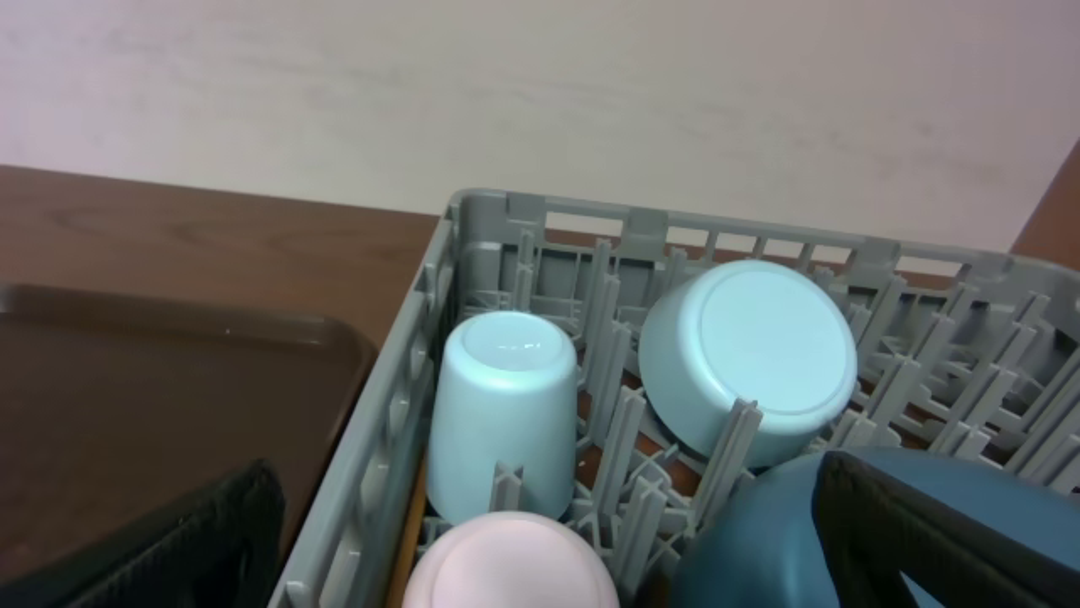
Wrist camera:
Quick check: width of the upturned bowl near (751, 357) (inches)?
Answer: Roughly 4.4 in.
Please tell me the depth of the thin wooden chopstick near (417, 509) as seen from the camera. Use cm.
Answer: Around 25.9 cm.
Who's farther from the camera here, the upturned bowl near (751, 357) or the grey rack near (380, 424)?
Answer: The upturned bowl is further away.
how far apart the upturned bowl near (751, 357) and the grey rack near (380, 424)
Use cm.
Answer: Looks like 18.4 cm.
